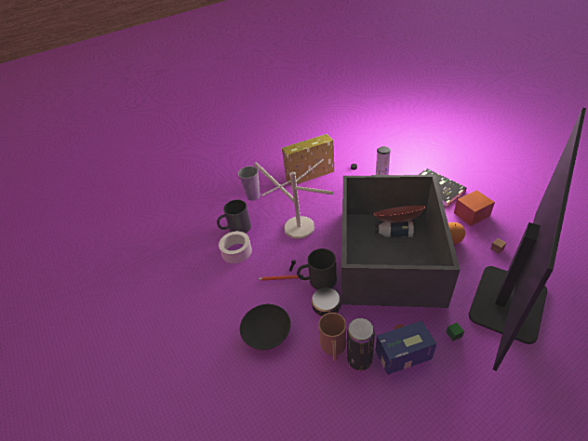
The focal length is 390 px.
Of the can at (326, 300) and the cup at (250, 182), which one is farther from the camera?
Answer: cup
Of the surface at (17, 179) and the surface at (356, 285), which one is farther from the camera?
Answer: surface at (17, 179)
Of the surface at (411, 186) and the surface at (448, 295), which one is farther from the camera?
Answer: surface at (411, 186)
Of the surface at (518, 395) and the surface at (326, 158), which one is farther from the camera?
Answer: surface at (326, 158)
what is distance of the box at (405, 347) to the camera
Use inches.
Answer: 37.8
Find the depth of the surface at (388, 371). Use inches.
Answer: 38.7
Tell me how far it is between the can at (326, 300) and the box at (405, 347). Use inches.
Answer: 10.2
